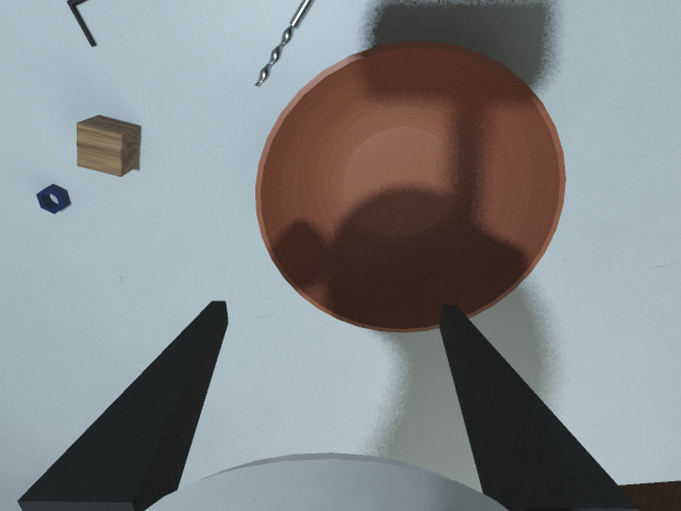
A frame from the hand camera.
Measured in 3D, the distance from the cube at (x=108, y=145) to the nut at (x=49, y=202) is 80 millimetres.
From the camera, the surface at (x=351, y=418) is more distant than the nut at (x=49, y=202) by 88 millimetres.
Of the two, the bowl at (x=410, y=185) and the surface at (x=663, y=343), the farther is the surface at (x=663, y=343).
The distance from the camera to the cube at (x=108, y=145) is 259 millimetres.
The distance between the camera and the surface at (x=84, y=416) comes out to 400 millimetres.
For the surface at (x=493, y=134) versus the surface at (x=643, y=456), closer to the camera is the surface at (x=493, y=134).
